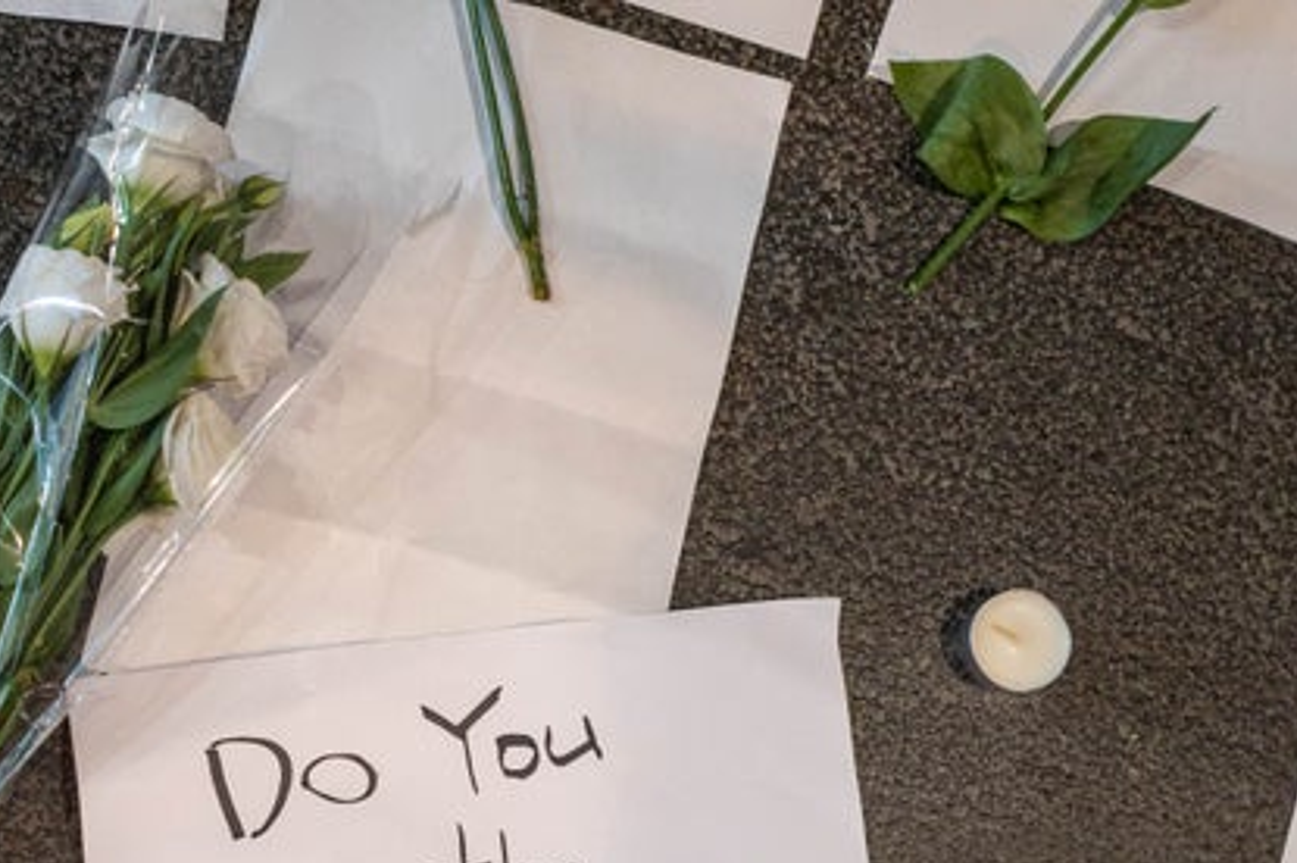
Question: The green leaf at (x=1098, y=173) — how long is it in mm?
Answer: Approximately 82 mm.

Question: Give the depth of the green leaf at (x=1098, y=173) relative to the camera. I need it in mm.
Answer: Roughly 848 mm.

